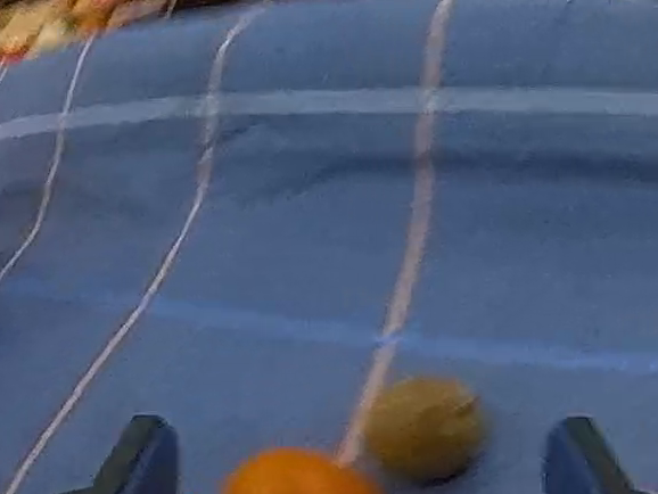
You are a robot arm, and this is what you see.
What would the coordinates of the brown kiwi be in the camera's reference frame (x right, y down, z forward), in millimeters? (16, 42, 158)
